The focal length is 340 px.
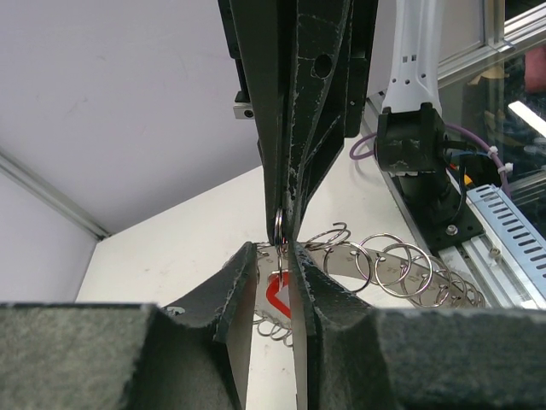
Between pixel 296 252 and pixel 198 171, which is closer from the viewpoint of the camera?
pixel 296 252

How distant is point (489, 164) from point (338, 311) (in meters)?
0.514

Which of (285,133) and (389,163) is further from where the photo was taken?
(389,163)

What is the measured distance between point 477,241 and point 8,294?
804 millimetres

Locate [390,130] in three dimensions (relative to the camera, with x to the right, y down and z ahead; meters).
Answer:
(0.141, -0.094, 0.403)

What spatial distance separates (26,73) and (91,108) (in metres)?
0.118

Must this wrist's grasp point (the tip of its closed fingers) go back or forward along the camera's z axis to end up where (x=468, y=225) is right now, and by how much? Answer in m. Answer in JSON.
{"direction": "forward", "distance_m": 0.278}

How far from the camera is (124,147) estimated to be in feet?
2.402

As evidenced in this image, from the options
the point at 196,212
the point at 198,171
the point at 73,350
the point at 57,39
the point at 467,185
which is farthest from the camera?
the point at 198,171

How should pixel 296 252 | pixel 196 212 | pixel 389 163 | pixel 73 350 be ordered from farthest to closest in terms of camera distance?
1. pixel 196 212
2. pixel 389 163
3. pixel 296 252
4. pixel 73 350

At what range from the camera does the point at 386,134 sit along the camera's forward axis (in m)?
0.405

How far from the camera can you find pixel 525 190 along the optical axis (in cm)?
43.2

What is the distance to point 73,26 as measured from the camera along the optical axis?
0.561 m

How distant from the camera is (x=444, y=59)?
2.172 ft

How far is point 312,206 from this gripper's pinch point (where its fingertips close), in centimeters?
44.0

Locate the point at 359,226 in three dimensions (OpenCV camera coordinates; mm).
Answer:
(131, 28, 509)

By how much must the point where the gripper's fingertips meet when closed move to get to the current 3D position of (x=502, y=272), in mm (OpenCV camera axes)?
(263, 56, 230)

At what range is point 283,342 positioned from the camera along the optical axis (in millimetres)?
447

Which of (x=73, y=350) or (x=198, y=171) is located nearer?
(x=73, y=350)

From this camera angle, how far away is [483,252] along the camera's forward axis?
402mm

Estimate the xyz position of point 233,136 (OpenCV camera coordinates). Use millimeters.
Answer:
(-88, -158, 735)

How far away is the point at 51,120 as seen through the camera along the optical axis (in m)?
0.677

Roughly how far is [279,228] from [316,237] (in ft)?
1.246

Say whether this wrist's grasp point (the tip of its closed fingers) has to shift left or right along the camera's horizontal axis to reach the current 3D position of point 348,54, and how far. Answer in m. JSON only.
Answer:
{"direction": "right", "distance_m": 0.034}

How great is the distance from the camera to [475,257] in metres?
0.406

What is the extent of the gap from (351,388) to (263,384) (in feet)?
1.392

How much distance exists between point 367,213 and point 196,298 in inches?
18.33
